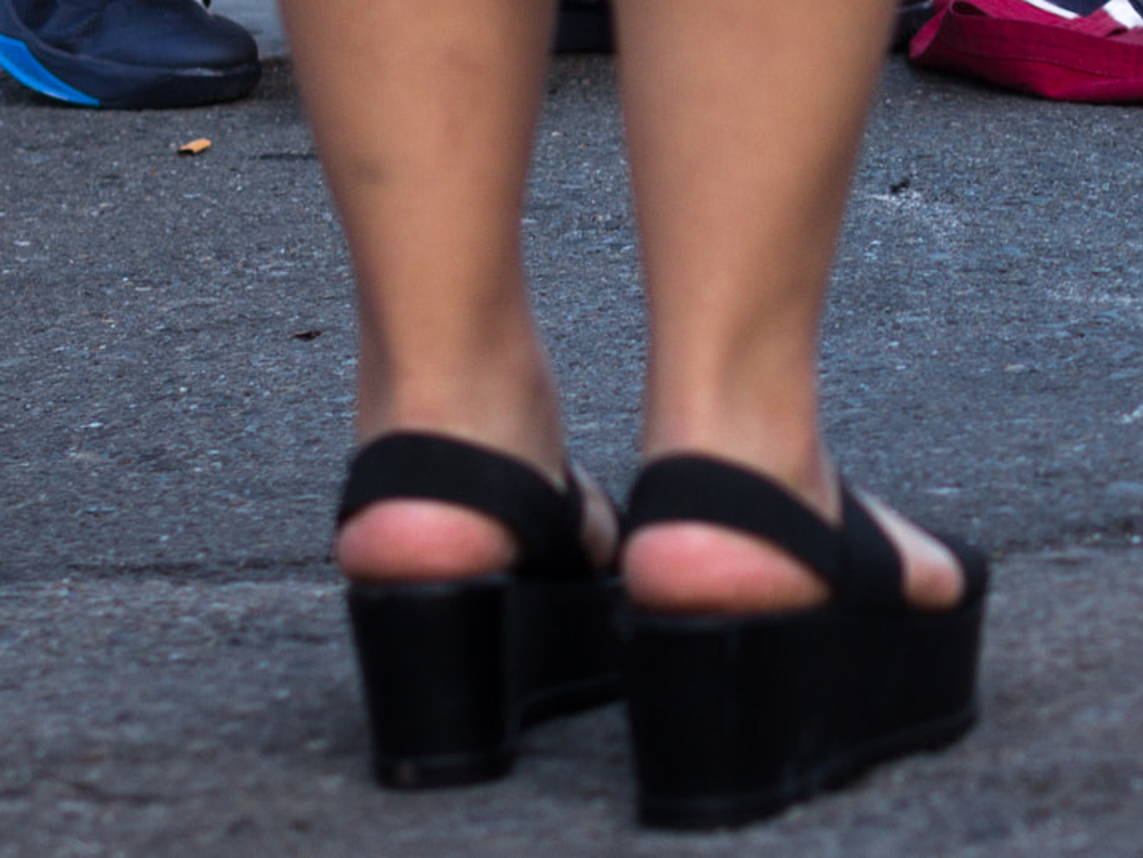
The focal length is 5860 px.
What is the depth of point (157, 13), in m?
3.261
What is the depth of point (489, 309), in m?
2.372
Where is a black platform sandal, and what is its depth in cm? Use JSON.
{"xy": [794, 663], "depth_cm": 233.0}
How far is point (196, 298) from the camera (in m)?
2.949
